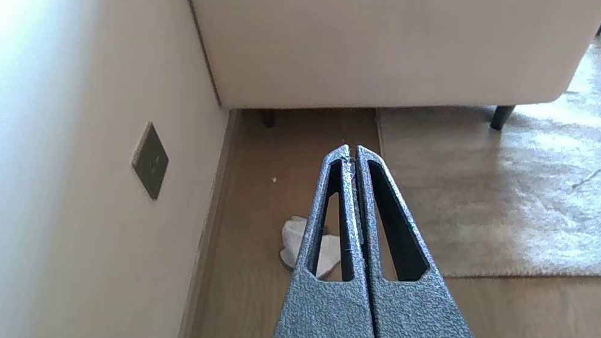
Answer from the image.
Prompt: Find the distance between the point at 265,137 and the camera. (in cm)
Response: About 113.5 centimetres.

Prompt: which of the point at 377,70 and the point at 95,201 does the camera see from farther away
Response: I think the point at 377,70.

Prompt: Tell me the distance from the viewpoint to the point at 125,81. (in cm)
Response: The depth is 53.4 centimetres.

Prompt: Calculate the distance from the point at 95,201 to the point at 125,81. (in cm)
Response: It's about 17.0 centimetres.

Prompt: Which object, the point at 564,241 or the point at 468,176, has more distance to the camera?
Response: I think the point at 468,176.

